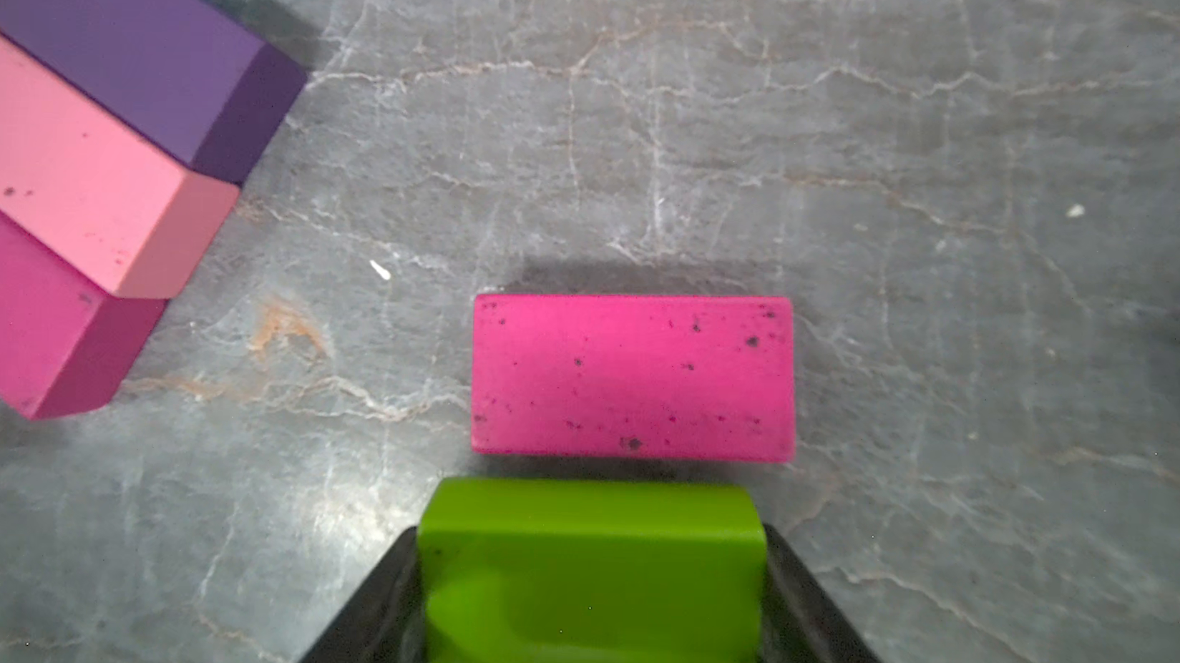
**Question:** Give the true size of the magenta brick at (633, 379) along its longest axis.
**Answer:** 0.060 meters

**Question:** Estimate the true distance between the green brick at (589, 577) and the magenta brick at (633, 379).
**Answer:** 0.033 meters

